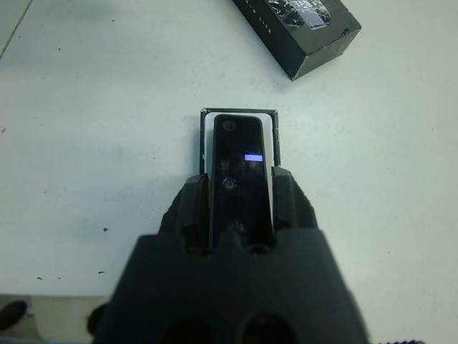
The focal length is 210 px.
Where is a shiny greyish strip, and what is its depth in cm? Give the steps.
Pixel: (296, 13)
Endpoints: (276, 15), (330, 15)
Size in the image = 330 - 276 = 54 px
True size: about 3.9 cm
Distance from the camera = focal length * true size / size in the image = 210 * 3.9 / 54 = 15.2 cm
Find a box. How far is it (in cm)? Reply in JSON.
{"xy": [304, 32], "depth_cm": 14.5}
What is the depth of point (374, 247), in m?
0.15
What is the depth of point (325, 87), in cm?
16.8
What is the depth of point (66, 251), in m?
0.13
